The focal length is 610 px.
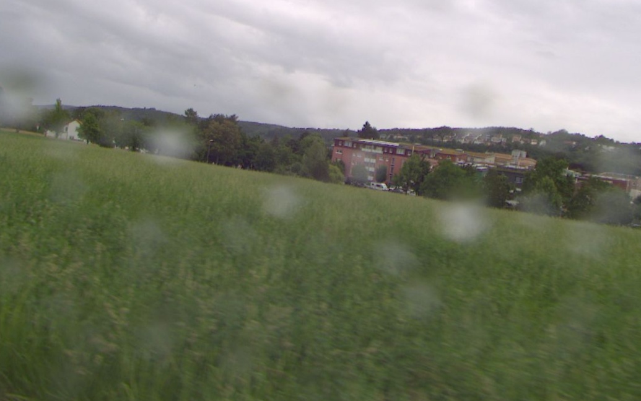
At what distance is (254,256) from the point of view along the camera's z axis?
6.71 meters

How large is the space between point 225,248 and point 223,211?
2421 mm

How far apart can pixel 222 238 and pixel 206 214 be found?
231 centimetres

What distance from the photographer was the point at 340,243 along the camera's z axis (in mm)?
8097

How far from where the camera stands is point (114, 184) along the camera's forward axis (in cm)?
1183

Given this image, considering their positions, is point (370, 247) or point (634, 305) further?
point (370, 247)

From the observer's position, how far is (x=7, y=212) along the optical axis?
6.71m

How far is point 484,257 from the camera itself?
894 centimetres

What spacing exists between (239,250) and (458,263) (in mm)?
2974

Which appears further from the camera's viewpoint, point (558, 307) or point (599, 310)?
point (558, 307)

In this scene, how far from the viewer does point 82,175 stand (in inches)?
487

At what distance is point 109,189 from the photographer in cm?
1140

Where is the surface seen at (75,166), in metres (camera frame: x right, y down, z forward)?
(-5.50, -0.74, 13.60)

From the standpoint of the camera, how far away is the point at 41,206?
283 inches

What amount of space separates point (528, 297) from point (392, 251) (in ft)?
7.21

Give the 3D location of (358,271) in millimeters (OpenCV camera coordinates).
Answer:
(386, 679, 6216)

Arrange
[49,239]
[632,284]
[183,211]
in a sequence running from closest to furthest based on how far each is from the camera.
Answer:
[49,239] < [632,284] < [183,211]

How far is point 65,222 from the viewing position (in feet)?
21.1

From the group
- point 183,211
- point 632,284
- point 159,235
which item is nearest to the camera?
point 159,235

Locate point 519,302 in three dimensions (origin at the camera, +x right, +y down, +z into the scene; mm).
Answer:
(1960, 955, 6124)

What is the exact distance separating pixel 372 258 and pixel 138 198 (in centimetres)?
504

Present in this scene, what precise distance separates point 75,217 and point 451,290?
4799 mm

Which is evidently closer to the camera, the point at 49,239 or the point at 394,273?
the point at 49,239
